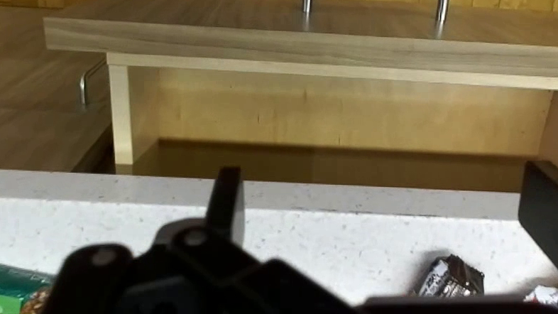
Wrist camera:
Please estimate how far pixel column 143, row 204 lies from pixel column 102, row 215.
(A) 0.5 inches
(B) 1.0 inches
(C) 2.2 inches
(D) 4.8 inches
B
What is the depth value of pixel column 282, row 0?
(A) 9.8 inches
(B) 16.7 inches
B
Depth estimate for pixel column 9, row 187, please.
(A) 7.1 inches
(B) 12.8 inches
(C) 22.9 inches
B
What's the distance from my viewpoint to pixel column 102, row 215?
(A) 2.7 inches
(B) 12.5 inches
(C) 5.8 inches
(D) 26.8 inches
B
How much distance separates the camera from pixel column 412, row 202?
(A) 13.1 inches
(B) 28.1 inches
A
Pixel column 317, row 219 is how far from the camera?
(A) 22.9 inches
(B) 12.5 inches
B
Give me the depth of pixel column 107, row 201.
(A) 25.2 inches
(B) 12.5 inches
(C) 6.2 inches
B
